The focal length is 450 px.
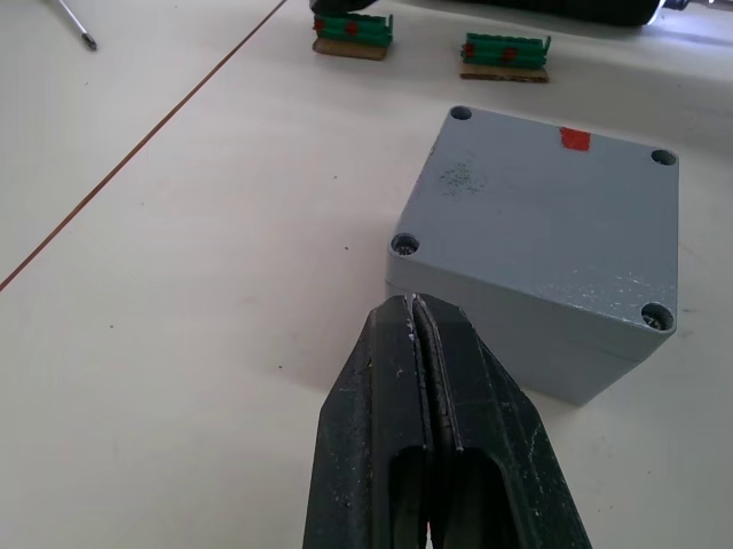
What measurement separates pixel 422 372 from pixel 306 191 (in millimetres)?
154

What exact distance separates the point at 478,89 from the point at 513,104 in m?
0.022

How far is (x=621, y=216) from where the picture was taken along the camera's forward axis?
0.409ft

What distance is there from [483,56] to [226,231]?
0.174m

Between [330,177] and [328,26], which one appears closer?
[330,177]

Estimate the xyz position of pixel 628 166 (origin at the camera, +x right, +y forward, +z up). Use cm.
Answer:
(8.1, 13.7, 3.3)

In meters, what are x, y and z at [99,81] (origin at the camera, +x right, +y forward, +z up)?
(-0.155, 0.262, 0.112)

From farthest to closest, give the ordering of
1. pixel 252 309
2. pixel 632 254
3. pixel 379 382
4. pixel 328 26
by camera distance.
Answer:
1. pixel 328 26
2. pixel 252 309
3. pixel 632 254
4. pixel 379 382

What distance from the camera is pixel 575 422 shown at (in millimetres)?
148

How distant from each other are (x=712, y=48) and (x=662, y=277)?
25.5 centimetres

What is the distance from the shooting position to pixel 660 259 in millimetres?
117

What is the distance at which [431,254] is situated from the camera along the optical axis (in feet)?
0.385

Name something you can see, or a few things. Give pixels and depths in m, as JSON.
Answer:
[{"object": "lid", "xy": [549, 195], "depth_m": 0.129}]

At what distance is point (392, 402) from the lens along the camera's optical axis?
6.3 cm

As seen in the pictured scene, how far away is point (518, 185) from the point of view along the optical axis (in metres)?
0.131

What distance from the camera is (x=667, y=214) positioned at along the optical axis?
12.6 cm

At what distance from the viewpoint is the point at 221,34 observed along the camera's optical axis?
289mm
